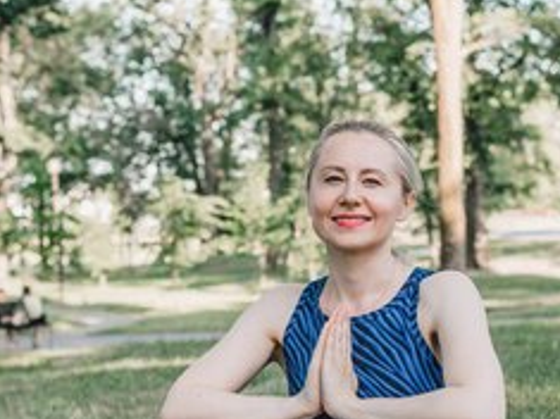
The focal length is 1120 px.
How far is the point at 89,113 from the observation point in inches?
1800

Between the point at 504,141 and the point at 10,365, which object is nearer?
the point at 10,365

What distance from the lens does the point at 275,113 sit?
32.0m

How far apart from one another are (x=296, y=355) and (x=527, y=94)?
21.0 meters

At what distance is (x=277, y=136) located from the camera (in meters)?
32.9

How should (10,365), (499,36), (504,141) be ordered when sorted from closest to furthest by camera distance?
(10,365) → (499,36) → (504,141)

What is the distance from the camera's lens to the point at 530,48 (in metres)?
20.7

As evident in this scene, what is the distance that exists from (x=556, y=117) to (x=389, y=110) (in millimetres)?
11804

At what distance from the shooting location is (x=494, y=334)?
544 inches

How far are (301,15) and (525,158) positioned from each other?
1327 centimetres

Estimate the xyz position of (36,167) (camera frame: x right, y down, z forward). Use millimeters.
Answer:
(-4275, -712, 20275)

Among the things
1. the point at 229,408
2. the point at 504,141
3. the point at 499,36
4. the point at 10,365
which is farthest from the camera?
the point at 504,141

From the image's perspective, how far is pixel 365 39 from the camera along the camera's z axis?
27629mm

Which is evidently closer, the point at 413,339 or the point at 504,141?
the point at 413,339

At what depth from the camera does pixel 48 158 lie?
25527 mm

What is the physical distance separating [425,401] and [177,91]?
1609 inches

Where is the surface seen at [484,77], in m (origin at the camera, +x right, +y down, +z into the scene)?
(4.57, -2.94, 25.01)

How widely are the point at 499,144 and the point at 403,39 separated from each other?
756 centimetres

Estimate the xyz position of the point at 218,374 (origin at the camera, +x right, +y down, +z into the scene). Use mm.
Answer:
(-178, 478, 3222)

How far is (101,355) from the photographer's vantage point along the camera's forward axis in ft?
49.8

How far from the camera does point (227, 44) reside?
37.3 meters

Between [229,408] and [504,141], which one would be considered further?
[504,141]

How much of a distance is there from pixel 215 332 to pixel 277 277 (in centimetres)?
1401
